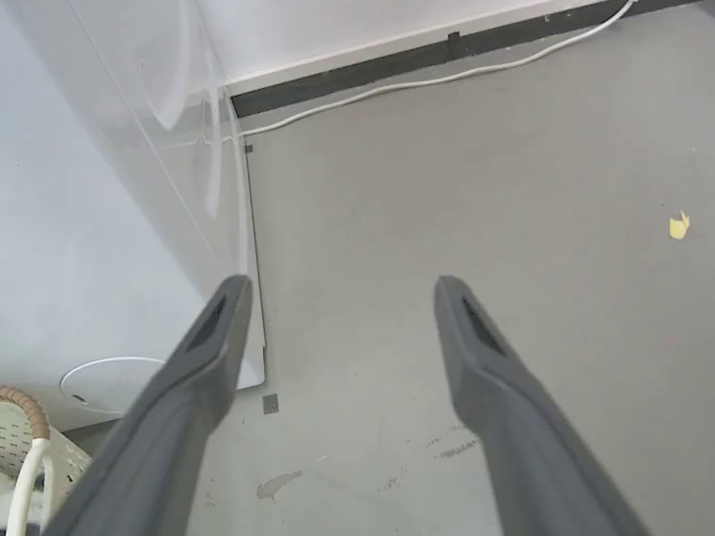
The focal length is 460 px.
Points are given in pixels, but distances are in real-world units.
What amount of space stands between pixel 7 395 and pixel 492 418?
416mm

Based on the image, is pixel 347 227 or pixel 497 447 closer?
pixel 497 447

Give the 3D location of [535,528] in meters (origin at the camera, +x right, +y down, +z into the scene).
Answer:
(0.024, 0.036, 0.064)

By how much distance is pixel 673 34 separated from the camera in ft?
2.575

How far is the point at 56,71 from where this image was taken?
196mm

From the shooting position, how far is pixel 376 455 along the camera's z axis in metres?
0.442

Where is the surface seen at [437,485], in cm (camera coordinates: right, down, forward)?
(7.2, 19.7, 42.1)

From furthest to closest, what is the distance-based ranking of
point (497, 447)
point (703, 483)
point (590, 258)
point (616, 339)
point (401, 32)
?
1. point (401, 32)
2. point (590, 258)
3. point (616, 339)
4. point (703, 483)
5. point (497, 447)

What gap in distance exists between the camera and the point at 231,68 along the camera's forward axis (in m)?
0.756

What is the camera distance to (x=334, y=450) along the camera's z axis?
17.69 inches

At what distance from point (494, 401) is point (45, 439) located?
1.207 feet

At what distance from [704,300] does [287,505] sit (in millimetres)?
474

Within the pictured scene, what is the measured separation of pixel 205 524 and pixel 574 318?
0.426 metres

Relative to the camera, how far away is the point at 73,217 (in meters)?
0.254

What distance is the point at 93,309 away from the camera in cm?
31.8

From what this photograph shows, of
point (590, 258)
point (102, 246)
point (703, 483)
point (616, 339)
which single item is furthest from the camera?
point (590, 258)

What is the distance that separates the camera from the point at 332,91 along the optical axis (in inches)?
31.76

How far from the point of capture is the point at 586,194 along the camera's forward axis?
1.977 ft

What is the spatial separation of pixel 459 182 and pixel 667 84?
37.1cm

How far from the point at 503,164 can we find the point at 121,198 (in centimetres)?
53.4

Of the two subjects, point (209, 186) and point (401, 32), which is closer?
point (209, 186)

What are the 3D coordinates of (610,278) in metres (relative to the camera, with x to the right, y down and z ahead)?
(0.281, 0.011, 0.528)

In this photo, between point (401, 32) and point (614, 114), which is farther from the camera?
point (401, 32)
